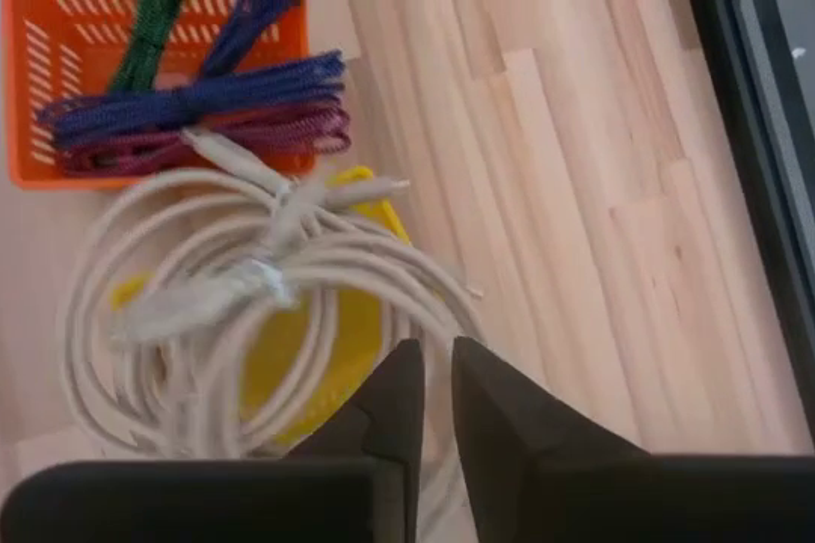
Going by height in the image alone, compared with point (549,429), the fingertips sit higher.
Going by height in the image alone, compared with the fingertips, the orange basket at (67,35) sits higher.
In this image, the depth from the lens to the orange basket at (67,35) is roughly 28cm.
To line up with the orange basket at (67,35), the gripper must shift left.
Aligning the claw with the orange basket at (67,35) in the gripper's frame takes 20cm to the left and 9cm up.
